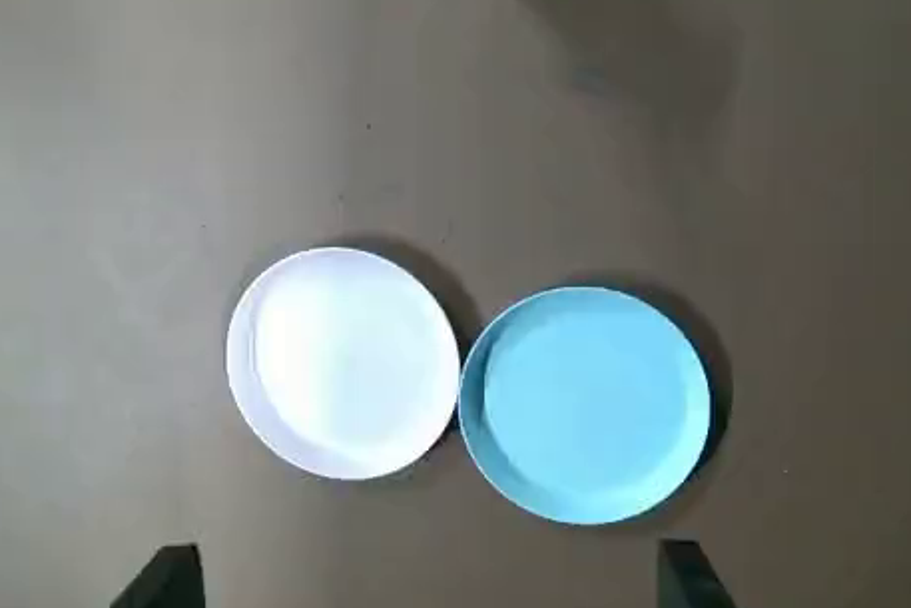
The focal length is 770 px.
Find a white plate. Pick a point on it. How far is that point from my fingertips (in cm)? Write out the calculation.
Where the fingertips would meet: pixel (436, 548), depth ~ 15.6 cm
White plate: pixel (341, 359), depth ~ 60.1 cm
Forward = object depth - fingertip depth = 60.1 - 15.6 = 44.5 cm
Right of the fingertips ~ -9.8 cm
Down from the fingertips ~ 0.9 cm
Total distance = sqrt(forward**2 + right**2 + down**2) = sqrt(44.5**2 + (-9.8)**2 + 0.9**2) = 45.6 cm
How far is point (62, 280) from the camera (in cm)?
63.1
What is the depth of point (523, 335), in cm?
57.6
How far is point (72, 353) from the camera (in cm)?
64.3
